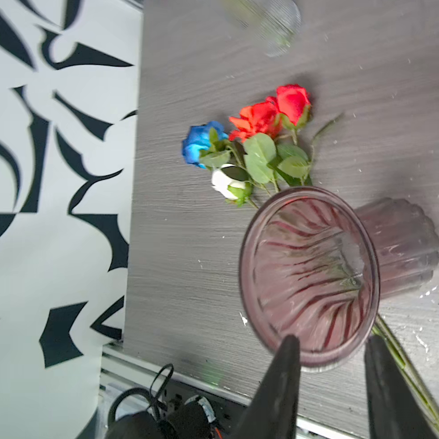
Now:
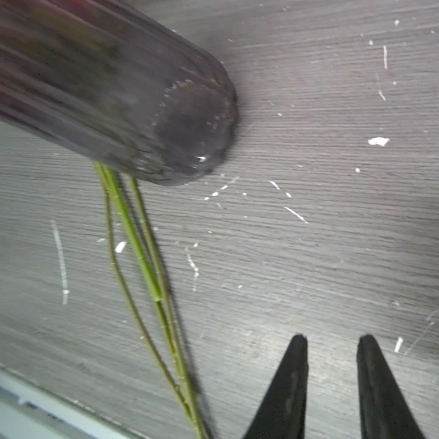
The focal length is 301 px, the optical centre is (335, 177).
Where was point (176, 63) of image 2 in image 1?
[412, 227]
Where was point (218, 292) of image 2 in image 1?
out of view
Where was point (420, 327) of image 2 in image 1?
out of view
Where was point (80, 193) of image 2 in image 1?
hidden
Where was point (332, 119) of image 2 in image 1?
out of view
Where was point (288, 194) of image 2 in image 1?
out of view
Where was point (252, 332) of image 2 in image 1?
out of view
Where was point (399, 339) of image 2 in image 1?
out of view
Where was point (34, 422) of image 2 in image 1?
out of view
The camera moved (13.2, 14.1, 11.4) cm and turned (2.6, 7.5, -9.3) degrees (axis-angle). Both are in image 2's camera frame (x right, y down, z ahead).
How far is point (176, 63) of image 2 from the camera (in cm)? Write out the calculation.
Same point in image 1: (412, 227)
Lens distortion: small, but non-square pixels can throw off triangulation
Depth ≈ 19.6 cm
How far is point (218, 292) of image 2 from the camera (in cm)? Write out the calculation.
Same point in image 1: out of view, so can't triangulate
Depth ≈ 21.7 cm
